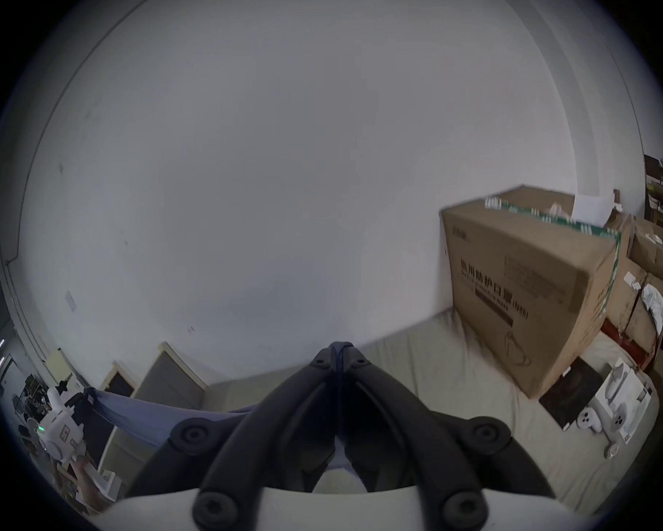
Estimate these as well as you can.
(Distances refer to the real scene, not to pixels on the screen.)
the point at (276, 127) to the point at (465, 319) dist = 106 centimetres
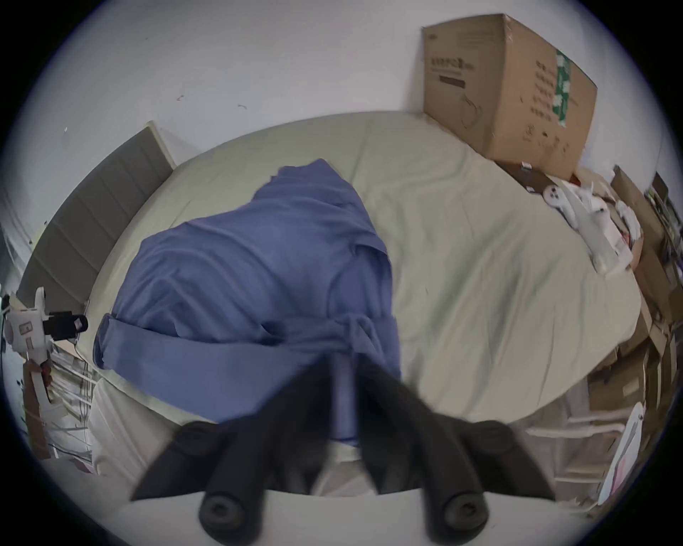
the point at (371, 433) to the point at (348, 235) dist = 20 centimetres
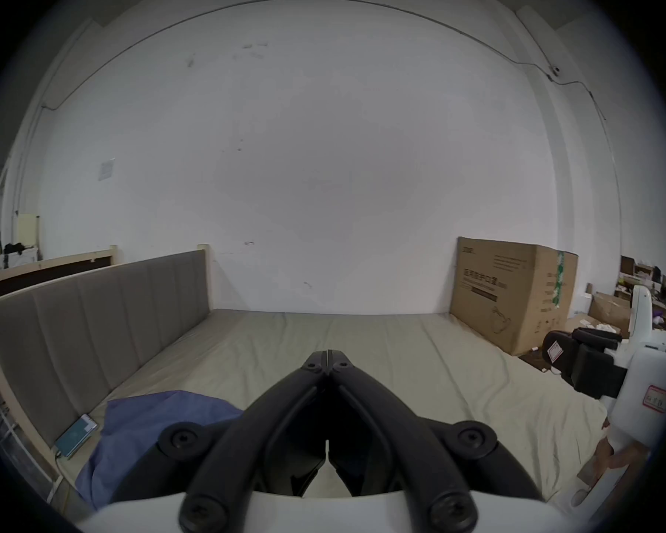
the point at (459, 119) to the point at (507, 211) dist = 73 centimetres
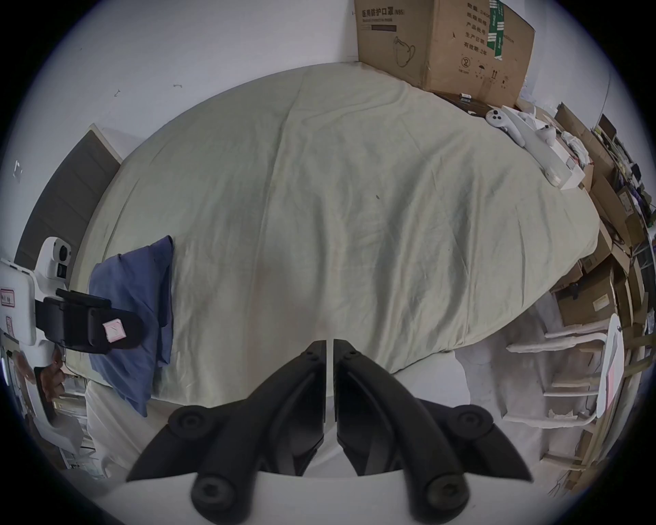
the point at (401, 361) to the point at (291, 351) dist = 10 centimetres
